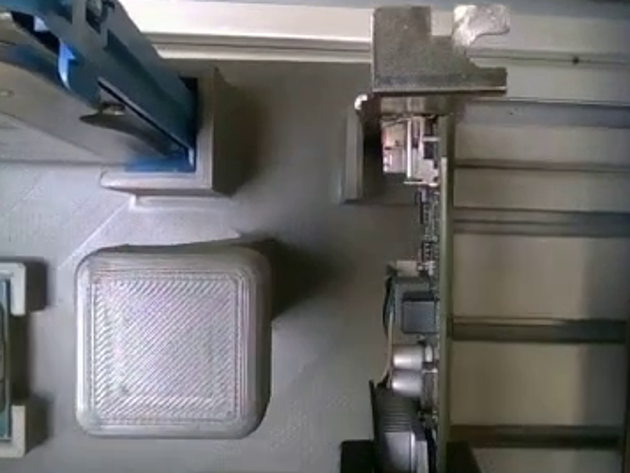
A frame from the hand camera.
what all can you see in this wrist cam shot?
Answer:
A circuit board card seen edge-on with a metal bracket, a rounded grey square block, a blue and grey part in a grey holder, part of another grey holder at the left edge, and a slatted rack on the right.
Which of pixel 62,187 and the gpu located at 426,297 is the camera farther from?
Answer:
pixel 62,187
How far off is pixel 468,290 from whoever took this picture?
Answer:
248 mm
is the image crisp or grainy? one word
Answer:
Grainy
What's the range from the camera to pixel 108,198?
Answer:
244 mm
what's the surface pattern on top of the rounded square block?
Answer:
It has fine diagonal lines in the middle with concentric square outlines around them.
